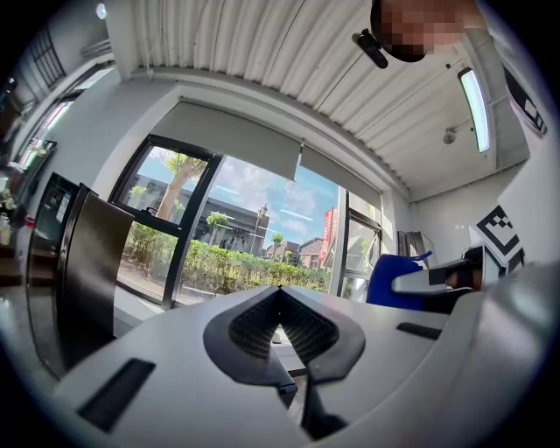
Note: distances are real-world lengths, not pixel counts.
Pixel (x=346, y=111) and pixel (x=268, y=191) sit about 1.5m from each other.
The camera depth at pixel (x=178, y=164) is 1.1m.
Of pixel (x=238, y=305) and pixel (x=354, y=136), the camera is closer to pixel (x=238, y=305).
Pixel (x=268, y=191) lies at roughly 1.5m from the camera.
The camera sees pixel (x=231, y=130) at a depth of 1.3m.
